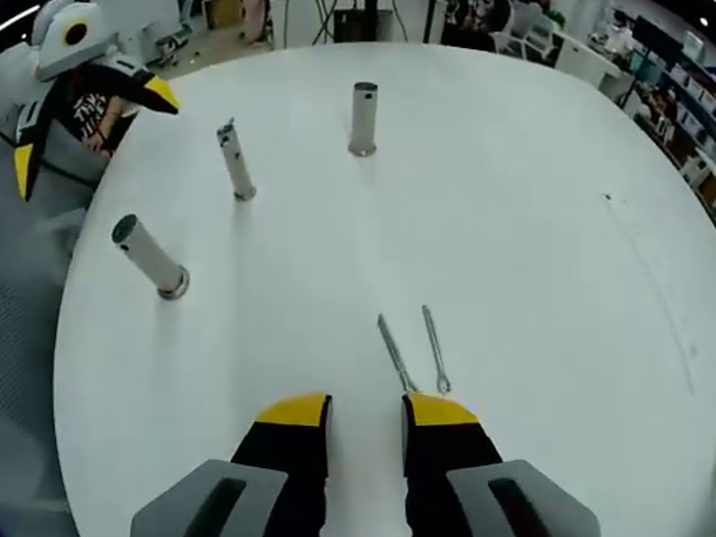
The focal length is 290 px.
The estimated depth of the loose cotter pins seen at (x=395, y=349) from the camera is one hundred fifty-nine millimetres.
The range from the camera to pixel (x=194, y=234) is one hundred ninety-six millimetres.
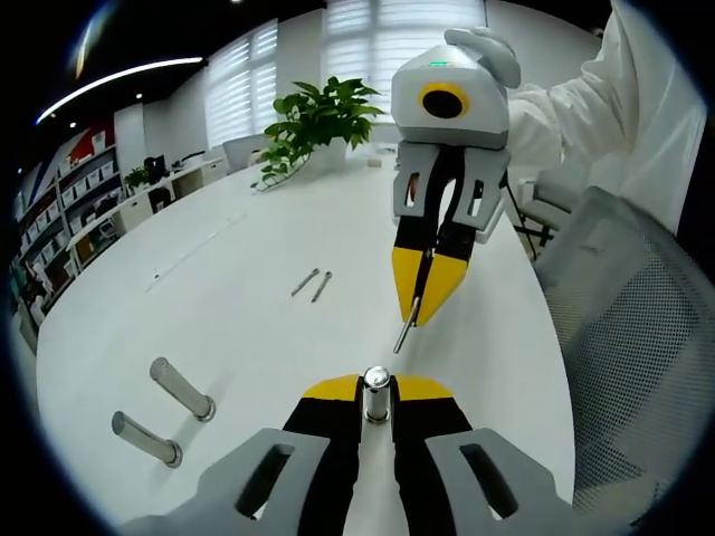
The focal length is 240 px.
The estimated depth of the short upright metal pin seen at (x=375, y=393) from the camera is one hundred sixteen millimetres.
The range from the camera to pixel (x=244, y=133) is two thousand five hundred thirty-four millimetres.
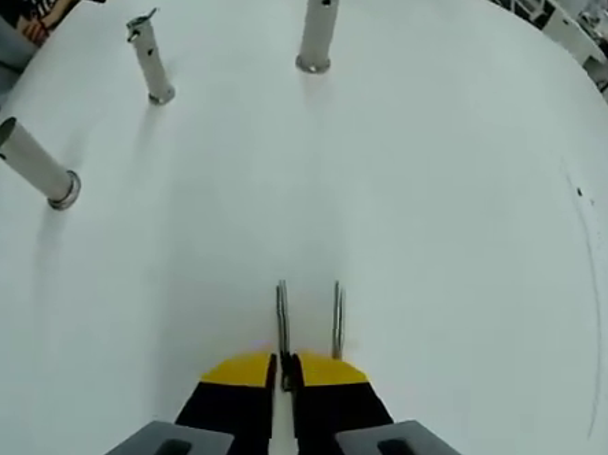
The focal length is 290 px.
The estimated depth of the gripped cotter pin seen at (x=282, y=317) from the camera is one hundred twenty-nine millimetres.
The range from the camera to pixel (x=266, y=125) is one hundred sixty-seven millimetres.
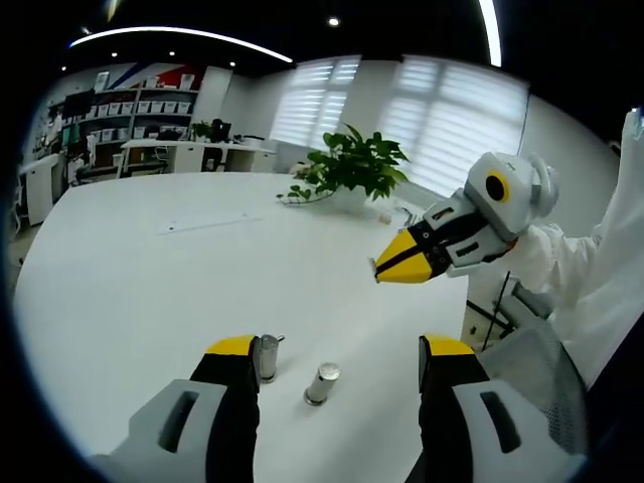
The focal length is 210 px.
The estimated depth of the fitted pin seen at (x=267, y=356) from the camera is one hundred sixty-nine millimetres.
The range from the camera to the bare pin seen at (x=324, y=384) is one hundred sixty-three millimetres.
